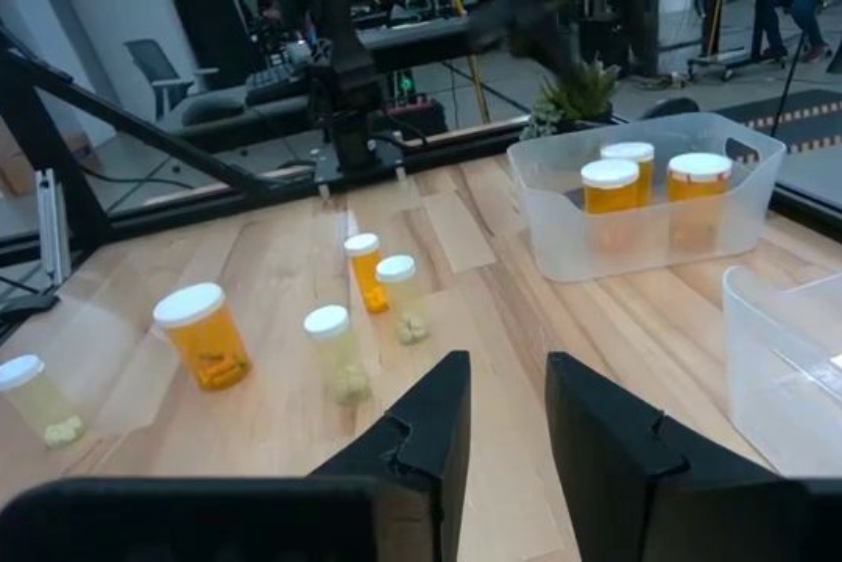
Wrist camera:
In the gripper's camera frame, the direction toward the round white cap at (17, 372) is down.
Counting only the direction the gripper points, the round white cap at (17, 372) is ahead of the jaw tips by 16.5 centimetres.
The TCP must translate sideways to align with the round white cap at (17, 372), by 28.1 centimetres left.
